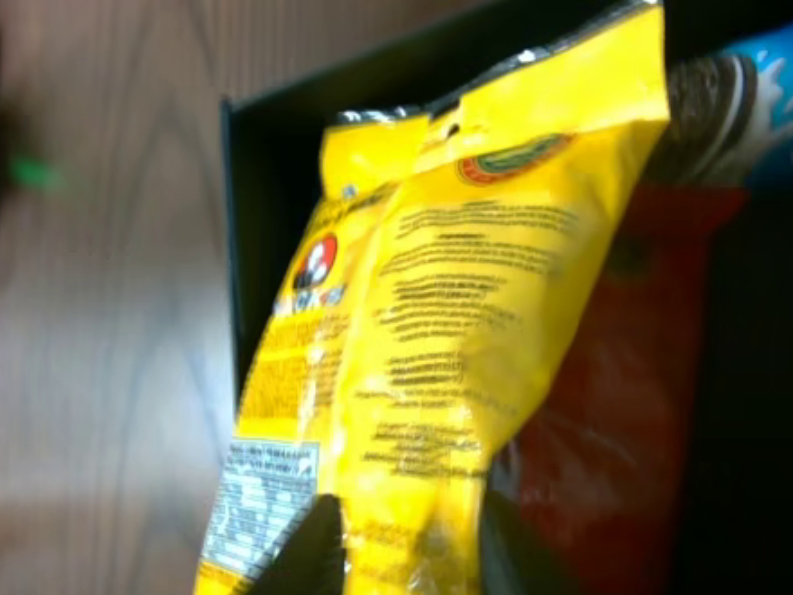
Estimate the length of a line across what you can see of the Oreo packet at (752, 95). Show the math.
True size ≈ 4.0 cm
Edges: (741, 43), (771, 187)
Apparent size = √((771 − 741)² + (187 − 43)²) = 147 px
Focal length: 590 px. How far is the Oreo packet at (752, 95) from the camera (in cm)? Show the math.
Distance from the camera = focal length × true size / apparent size = 590 × 4.0 / 147 = 16.1 cm
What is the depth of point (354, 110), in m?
0.19
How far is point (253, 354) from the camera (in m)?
0.17
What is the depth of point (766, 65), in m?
0.15
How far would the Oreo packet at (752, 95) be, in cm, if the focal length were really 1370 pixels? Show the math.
Distance from the camera = focal length × true size / apparent size = 1370 × 4.0 / 147 = 37.3 cm
